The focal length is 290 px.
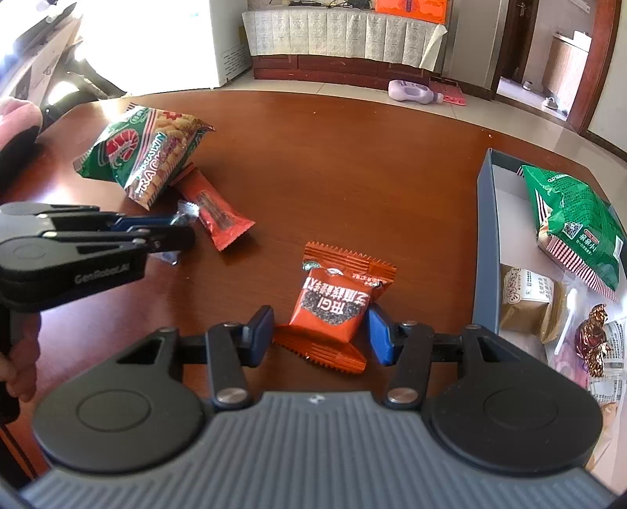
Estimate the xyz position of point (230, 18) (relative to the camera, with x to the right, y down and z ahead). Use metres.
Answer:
(-0.574, -1.432, 1.413)

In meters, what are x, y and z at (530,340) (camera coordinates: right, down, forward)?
(0.135, 0.065, 0.141)

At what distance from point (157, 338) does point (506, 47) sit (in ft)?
7.748

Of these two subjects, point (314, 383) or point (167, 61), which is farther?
point (167, 61)

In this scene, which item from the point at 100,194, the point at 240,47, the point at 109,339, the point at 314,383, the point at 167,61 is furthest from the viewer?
the point at 240,47

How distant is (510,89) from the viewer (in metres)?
2.089

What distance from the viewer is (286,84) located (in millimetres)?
1661

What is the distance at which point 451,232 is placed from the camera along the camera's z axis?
0.220 m

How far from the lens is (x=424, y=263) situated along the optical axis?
20.0 cm

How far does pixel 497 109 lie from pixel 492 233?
2.069 meters

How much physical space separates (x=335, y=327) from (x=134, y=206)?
23.5cm

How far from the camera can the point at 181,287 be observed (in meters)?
0.186

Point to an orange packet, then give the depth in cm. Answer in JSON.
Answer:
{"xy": [333, 309], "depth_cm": 12.5}

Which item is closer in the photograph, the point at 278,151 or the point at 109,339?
the point at 109,339

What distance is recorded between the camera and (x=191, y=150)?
24.8cm

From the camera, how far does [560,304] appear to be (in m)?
0.134

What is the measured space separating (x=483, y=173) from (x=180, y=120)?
0.284 metres

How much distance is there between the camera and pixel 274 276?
194mm
